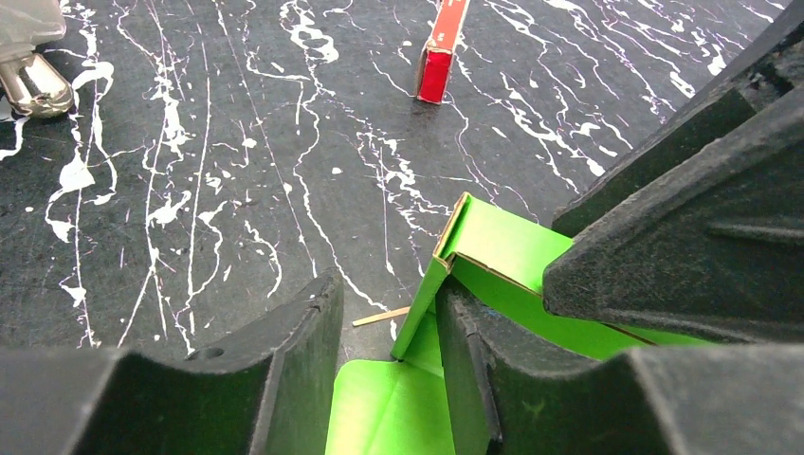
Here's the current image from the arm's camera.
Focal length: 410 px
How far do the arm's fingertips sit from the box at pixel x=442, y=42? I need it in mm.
The box at pixel x=442, y=42 is 144 millimeters away.
